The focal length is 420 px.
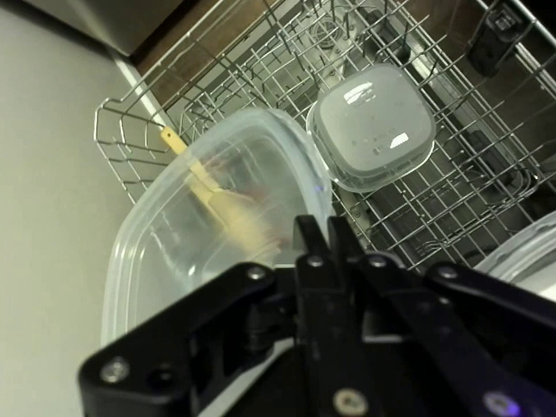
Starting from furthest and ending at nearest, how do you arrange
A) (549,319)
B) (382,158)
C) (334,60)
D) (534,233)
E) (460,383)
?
(334,60) > (382,158) > (534,233) > (549,319) > (460,383)

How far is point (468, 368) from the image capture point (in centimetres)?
8.0

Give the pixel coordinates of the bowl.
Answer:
(274, 168)

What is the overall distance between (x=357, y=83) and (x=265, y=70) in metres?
0.265

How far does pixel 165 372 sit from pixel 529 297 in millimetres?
93

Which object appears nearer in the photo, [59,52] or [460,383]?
[460,383]

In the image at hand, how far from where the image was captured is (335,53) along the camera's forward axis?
748mm

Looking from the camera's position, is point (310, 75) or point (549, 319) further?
point (310, 75)

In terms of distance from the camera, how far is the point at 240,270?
12.1 cm

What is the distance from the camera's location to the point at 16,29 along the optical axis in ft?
2.971

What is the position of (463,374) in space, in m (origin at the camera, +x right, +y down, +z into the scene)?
(0.033, 0.030, 0.078)

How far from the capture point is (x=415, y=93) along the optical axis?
58.2 cm

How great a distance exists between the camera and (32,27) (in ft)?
3.179

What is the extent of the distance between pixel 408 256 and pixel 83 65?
3.086ft

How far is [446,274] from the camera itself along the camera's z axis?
12.3 cm

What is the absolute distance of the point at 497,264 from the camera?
23.7 centimetres

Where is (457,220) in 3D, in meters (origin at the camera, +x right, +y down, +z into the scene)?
(0.255, 0.017, 0.628)

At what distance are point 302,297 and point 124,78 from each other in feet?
4.360
